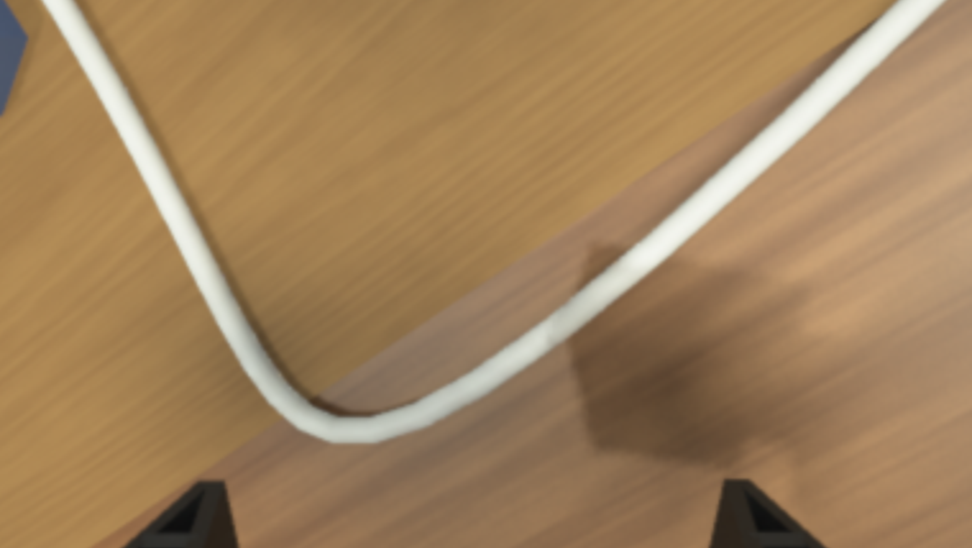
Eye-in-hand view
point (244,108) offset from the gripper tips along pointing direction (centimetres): 10
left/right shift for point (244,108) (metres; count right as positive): -0.05
